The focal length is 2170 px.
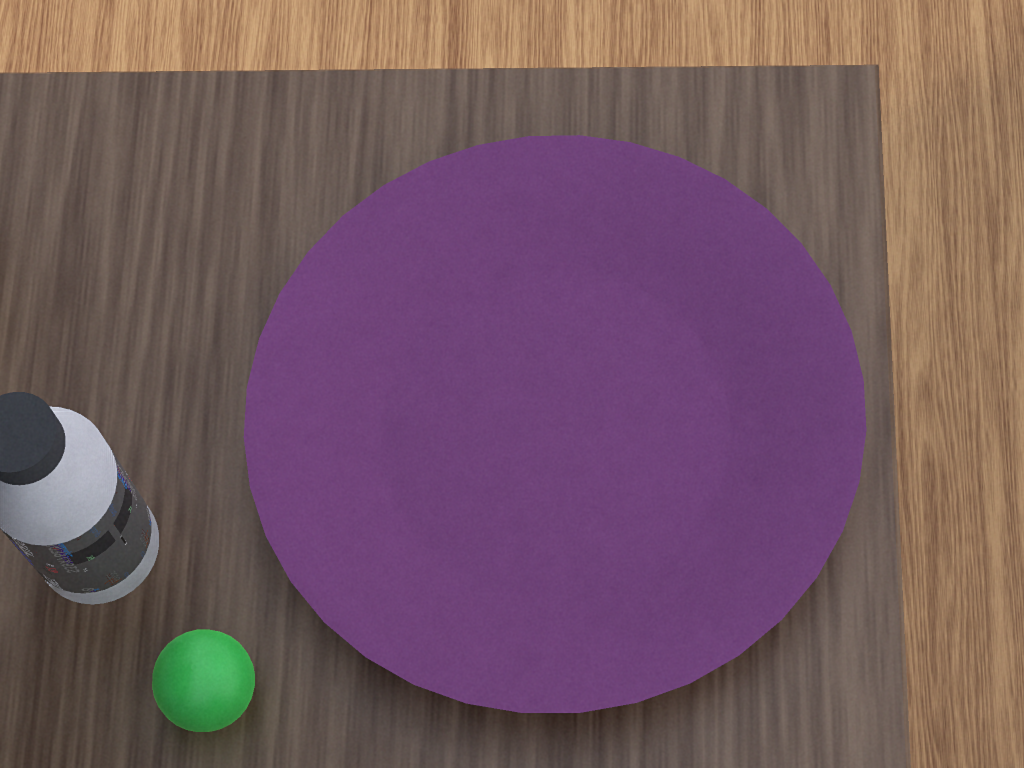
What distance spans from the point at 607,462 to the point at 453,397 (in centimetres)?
6.8

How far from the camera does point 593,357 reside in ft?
2.891

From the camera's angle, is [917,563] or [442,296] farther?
[917,563]

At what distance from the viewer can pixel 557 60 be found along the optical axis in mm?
1980

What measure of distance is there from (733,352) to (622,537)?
0.294ft

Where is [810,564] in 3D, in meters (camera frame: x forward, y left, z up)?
(0.821, -0.113, -0.068)

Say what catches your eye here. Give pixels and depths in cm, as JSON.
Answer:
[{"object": "bottle", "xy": [71, 503], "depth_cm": 77.4}]

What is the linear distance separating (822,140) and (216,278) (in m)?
0.262

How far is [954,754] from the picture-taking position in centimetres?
171.6

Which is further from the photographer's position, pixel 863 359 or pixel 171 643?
pixel 863 359

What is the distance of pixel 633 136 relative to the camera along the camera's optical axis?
3.030 feet

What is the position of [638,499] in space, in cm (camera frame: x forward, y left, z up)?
(85.7, -5.0, -4.6)

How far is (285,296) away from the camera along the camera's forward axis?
2.876 feet

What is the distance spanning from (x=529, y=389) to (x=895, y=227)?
1079 mm

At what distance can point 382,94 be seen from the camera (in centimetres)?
93.9

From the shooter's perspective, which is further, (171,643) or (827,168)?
(827,168)

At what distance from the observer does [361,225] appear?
89.0 centimetres

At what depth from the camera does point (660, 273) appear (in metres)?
0.890
